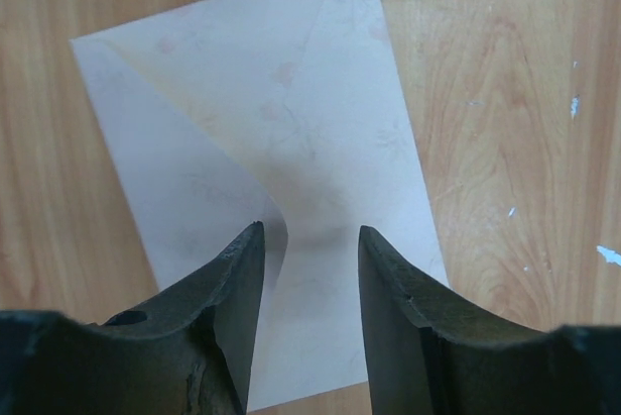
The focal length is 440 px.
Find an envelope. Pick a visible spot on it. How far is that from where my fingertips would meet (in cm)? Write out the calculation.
Where the fingertips would meet: pixel (311, 235), depth ≈ 14.9 cm
Envelope: pixel (243, 84), depth ≈ 16.3 cm
Forward = object depth - fingertip depth = 16.3 - 14.9 = 1.4 cm
Right of the fingertips ≈ -2.5 cm
Down from the fingertips ≈ -5.5 cm
Straight-line distance = √(forward² + right² + down²) = √(1.4² + (-2.5)² + (-5.5)²) = 6.2 cm
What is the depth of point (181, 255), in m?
0.173
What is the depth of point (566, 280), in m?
0.178
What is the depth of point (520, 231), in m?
0.175
